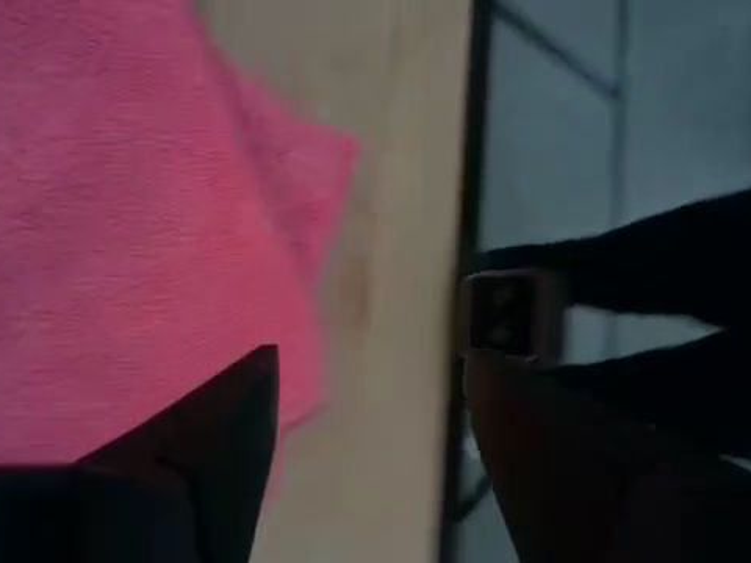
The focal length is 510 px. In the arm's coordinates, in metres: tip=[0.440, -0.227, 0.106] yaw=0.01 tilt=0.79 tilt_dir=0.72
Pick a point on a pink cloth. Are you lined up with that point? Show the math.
Pink cloth: at (35, 219)
Going straight down, the gripper lands at: (203, 367)
Gap right in the picture ≈ -0.059 m
Gap up in the picture ≈ 0.046 m
Picture right, in the arm's axes = (cos(yaw), sin(yaw)) = (cos(0.01), sin(0.01)) = (1.000, 0.010)
Picture up, in the arm's axes = (-sin(yaw), cos(yaw)) = (-0.010, 1.000)
Move = gap right × picture right + gap up × picture up = -0.059 × (1.000, 0.010) + 0.046 × (-0.010, 1.000) = (-0.059, 0.045) m
New position = tip + move = (0.440, -0.227) + (-0.059, 0.045) = (0.381, -0.182) m
Distance to move = √((-0.059)² + 0.045²) = 0.074 m
Lined up (within 0.02 m)? 0.074 ≥ 0.02, so no
